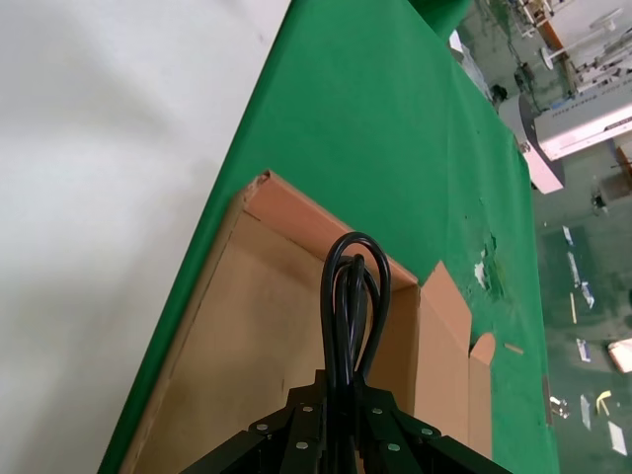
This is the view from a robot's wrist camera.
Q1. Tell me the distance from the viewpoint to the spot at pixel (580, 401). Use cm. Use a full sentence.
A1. In camera coordinates, the spot at pixel (580, 401) has a depth of 261.8 centimeters.

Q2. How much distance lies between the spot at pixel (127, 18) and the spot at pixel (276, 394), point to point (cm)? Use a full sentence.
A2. The segment joining the spot at pixel (127, 18) and the spot at pixel (276, 394) has a length of 30.0 centimeters.

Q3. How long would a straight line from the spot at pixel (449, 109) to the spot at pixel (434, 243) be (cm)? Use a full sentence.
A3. As the crow flies, the spot at pixel (449, 109) to the spot at pixel (434, 243) is 28.7 centimeters.

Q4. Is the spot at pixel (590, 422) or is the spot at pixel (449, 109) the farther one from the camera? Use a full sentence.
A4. Of the spot at pixel (590, 422) and the spot at pixel (449, 109), the one sitting further away is the spot at pixel (590, 422).

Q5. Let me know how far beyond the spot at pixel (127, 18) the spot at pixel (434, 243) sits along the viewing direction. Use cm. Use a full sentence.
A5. The depth of the spot at pixel (434, 243) minus the depth of the spot at pixel (127, 18) comes out to 20.7 centimeters.

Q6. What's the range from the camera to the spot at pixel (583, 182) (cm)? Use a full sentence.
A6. The camera sees the spot at pixel (583, 182) at a depth of 473.1 centimeters.

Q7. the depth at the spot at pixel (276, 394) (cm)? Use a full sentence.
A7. The z-distance from the camera to the spot at pixel (276, 394) is 28.3 centimeters.

